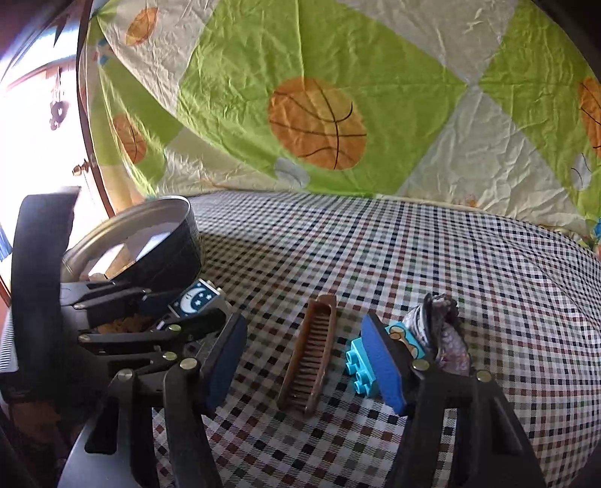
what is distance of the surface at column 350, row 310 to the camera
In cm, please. 21.1 centimetres
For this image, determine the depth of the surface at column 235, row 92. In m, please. 0.300 metres
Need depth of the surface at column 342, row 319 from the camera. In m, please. 0.205 metres
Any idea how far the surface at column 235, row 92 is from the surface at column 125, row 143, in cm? 38.7 centimetres
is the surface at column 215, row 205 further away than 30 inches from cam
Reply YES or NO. NO
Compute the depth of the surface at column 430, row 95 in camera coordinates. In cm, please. 22.1 centimetres
